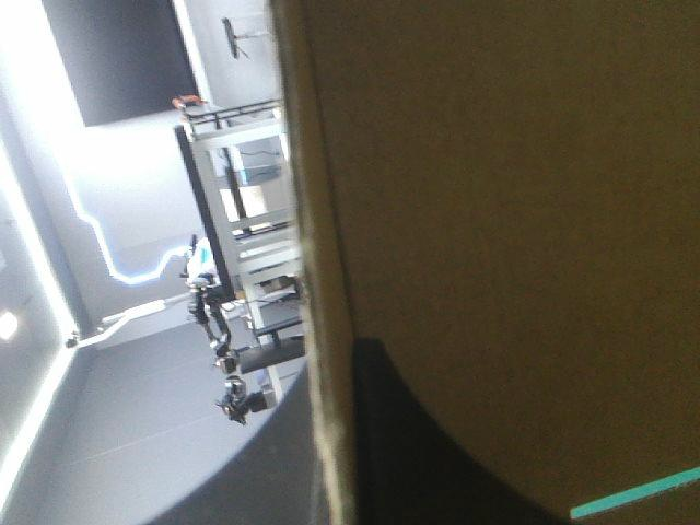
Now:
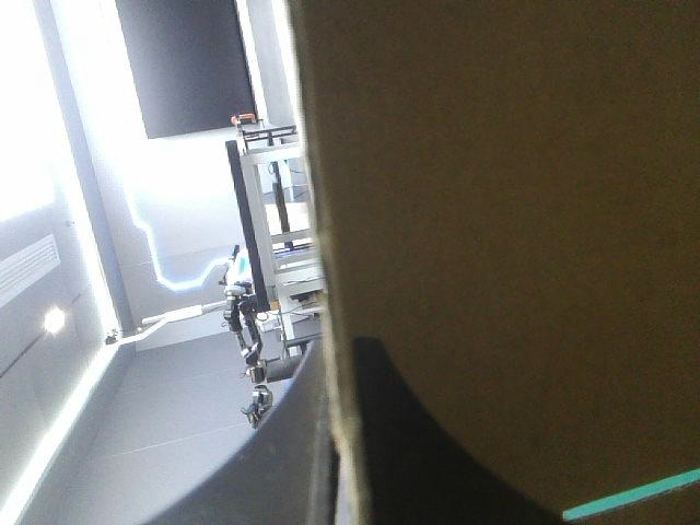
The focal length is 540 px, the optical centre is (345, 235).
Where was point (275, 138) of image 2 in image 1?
[221, 120]
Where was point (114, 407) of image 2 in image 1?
[80, 409]
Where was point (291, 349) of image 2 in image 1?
[261, 338]
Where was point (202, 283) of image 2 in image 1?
[160, 275]
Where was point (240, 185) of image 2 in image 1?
[193, 174]
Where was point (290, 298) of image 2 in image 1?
[255, 285]
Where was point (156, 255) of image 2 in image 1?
[108, 249]
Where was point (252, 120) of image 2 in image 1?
[196, 103]
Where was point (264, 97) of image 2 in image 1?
[205, 78]
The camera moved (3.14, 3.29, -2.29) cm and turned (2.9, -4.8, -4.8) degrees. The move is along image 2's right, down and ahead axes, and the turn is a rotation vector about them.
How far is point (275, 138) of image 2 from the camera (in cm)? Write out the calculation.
Match in image 1: (221, 120)
Lens distortion: small
With the camera's turn undone = (221, 120) rotated by (-2.9, 4.8, 4.8) degrees = (277, 142)
Disparity in y = 142 - 138 = 4 px, too small to triangulate
Depth by eye ~ 361.8 cm
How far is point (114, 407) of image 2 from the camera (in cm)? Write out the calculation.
Match in image 1: (80, 409)
Lens distortion: small
With the camera's turn undone = (80, 409) rotated by (-2.9, 4.8, 4.8) degrees = (116, 412)
Disparity in y = 412 - 407 = 5 px, too small to triangulate
Depth by eye ~ 388.4 cm
